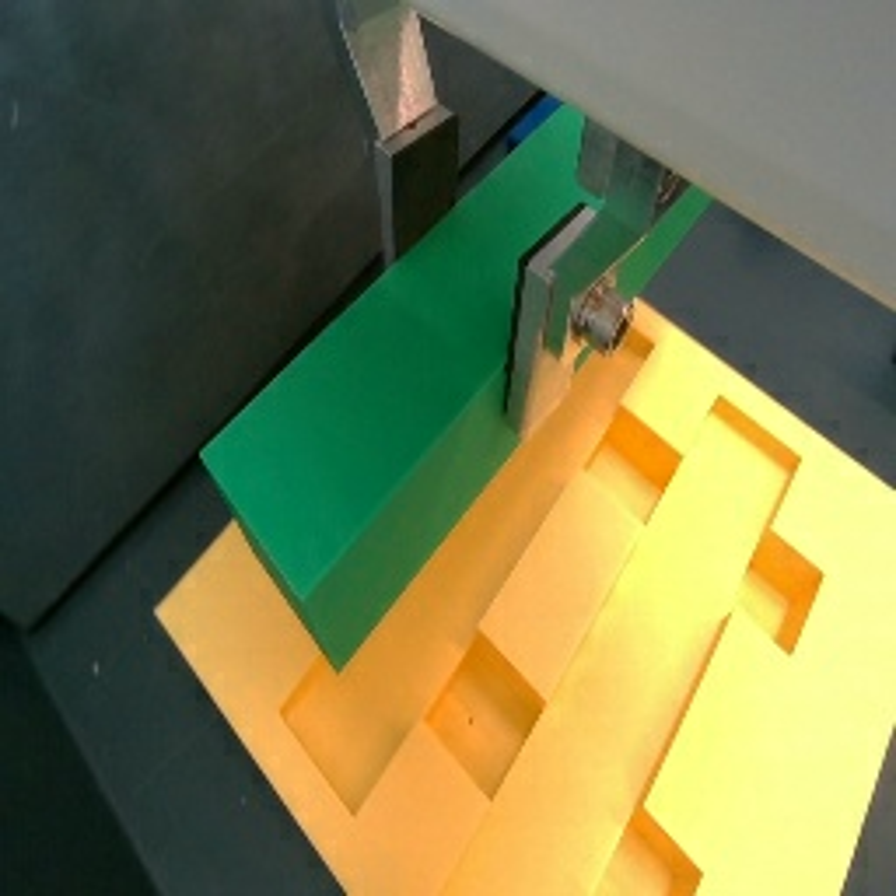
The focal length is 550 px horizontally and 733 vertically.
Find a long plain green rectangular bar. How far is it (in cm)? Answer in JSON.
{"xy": [365, 453], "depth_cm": 11.6}
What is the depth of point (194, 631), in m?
0.210
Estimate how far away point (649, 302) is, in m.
0.342
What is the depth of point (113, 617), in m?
0.268
